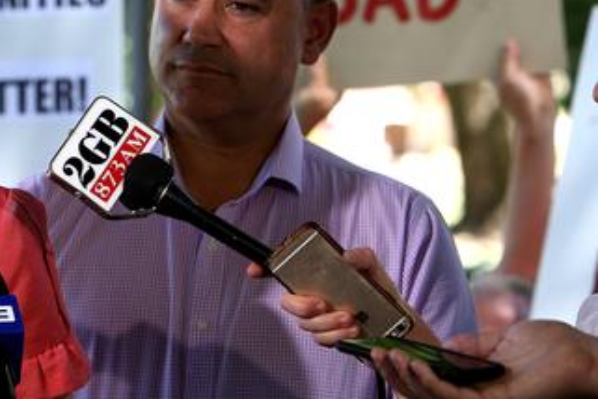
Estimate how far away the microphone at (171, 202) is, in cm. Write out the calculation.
Edges: (122, 187), (272, 251)
True size across the line of sight ~ 23.3 cm
Size in the image = sqrt((272 - 122)**2 + (251 - 187)**2) = 163 px
Focal length ~ 2570 px
Distance = focal length * true size / size in the image = 2570 * 23.3 / 163 = 367.4 cm
